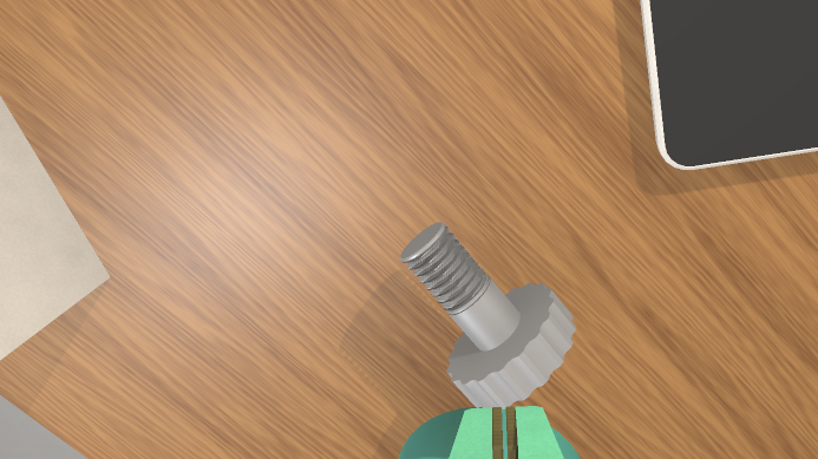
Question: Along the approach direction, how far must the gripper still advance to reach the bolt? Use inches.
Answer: Measured along the approach axis, the fingertips are short of the bolt by 2.3 in.

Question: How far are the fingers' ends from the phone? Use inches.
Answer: The gap between the jaw tips and the phone is about 5.5 in.

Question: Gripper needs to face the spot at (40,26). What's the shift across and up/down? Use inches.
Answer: Lining the jaws up with the spot at (40,26) requires a translation of 6.4 in left and 3.5 in up.

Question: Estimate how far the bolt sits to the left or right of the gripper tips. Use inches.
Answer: Relative to the jaws, the side-to-side position of the bolt is 0.1 in left.

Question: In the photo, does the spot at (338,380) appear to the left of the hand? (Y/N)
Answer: Y.

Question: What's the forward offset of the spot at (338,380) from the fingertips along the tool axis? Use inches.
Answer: Projected onto the approach axis, the distance from the fingertips to the spot at (338,380) comes to 4.1 in.

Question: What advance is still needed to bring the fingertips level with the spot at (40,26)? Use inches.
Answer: Counting only the direction the gripper points, the spot at (40,26) is ahead of the jaw tips by 3.8 in.

